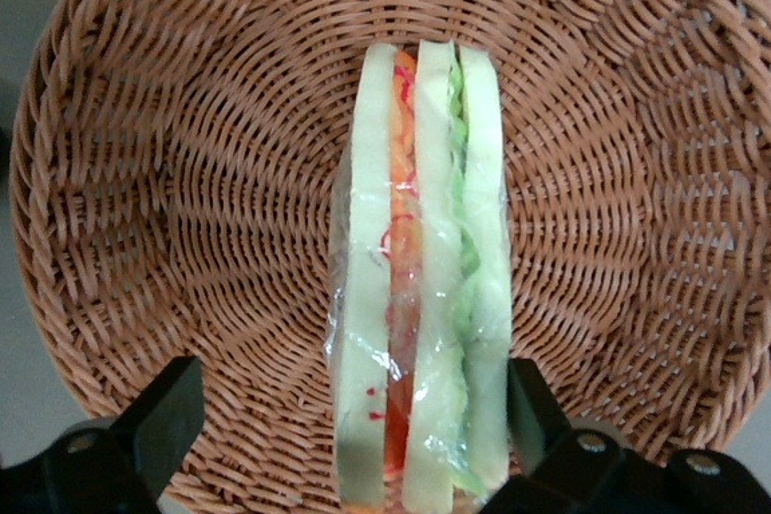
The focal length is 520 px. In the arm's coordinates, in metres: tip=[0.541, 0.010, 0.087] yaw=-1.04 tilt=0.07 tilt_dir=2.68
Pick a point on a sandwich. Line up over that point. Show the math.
Sandwich: pixel (420, 288)
Spot straight below the gripper: (358, 365)
Error right in the image ≈ 0.019 m
Error up in the image ≈ 0.029 m
Image right, in the arm's axes = (cos(yaw), sin(yaw)) = (cos(-1.04), sin(-1.04)) = (0.506, -0.862)
Image up, in the arm's axes = (-sin(yaw), cos(yaw)) = (0.862, 0.506)
Move = error right × image right + error up × image up = 0.019 × (0.506, -0.862) + 0.029 × (0.862, 0.506) = (0.035, -0.002) m
Goal = tip + move = (0.541, 0.010) + (0.035, -0.002) = (0.576, 0.008) m
Length of the move = √(0.035² + (-0.002)²) = 0.035 m
Lined up to begin with (within 0.02 m)? 0.035 ≥ 0.02, so no
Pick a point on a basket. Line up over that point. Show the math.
Basket: pixel (166, 138)
Spot straight below the gripper: (358, 365)
Error right in the image ≈ -0.095 m
Error up in the image ≈ 0.066 m
Image right, in the arm's axes = (cos(yaw), sin(yaw)) = (cos(-1.04), sin(-1.04)) = (0.506, -0.862)
Image up, in the arm's axes = (-sin(yaw), cos(yaw)) = (0.862, 0.506)
Move = error right × image right + error up × image up = -0.095 × (0.506, -0.862) + 0.066 × (0.862, 0.506) = (0.009, 0.115) m
Goal = tip + move = (0.541, 0.010) + (0.009, 0.115) = (0.550, 0.125) m
Length of the move = √(0.009² + 0.115²) = 0.115 m
Lined up to begin with (within 0.02 m)? 0.115 ≥ 0.02, so no
